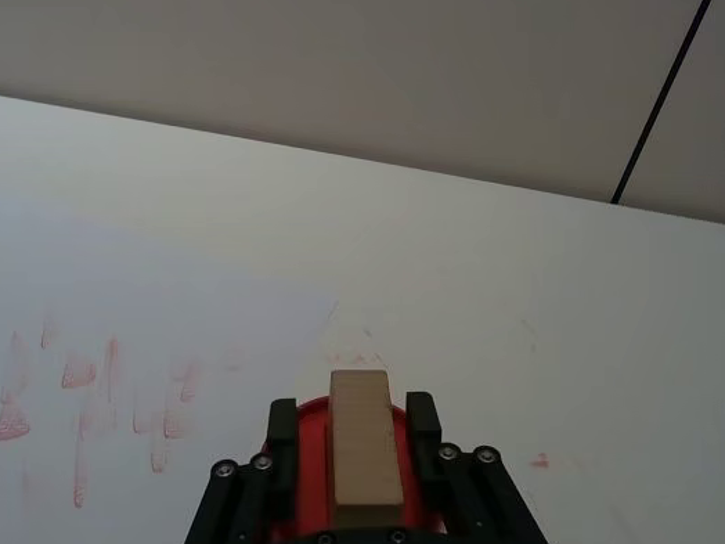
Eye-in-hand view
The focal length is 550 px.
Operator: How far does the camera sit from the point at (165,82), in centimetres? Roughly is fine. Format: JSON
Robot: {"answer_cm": 37}
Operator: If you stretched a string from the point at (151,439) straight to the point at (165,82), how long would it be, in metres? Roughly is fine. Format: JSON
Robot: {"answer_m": 0.27}
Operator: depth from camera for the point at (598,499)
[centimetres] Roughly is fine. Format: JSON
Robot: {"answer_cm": 20}
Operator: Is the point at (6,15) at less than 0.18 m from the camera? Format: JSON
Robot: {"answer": false}
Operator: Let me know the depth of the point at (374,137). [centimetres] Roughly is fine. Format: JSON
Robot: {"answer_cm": 38}
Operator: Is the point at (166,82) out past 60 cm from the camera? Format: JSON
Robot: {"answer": false}
